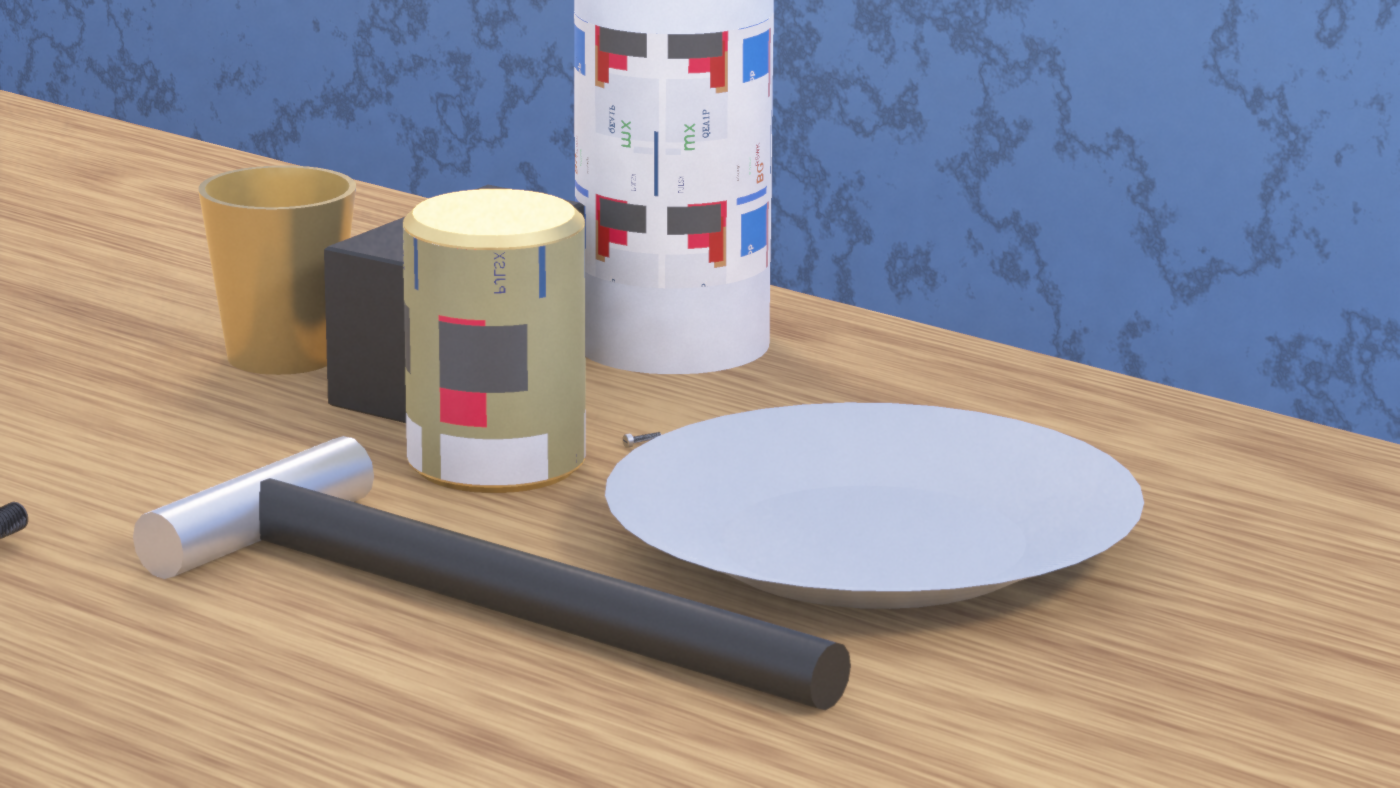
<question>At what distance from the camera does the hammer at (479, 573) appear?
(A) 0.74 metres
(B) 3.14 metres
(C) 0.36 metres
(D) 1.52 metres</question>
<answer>D</answer>
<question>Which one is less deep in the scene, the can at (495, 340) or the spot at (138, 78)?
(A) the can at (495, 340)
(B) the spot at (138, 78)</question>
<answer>A</answer>
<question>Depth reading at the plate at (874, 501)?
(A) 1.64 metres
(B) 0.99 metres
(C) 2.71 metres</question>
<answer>A</answer>
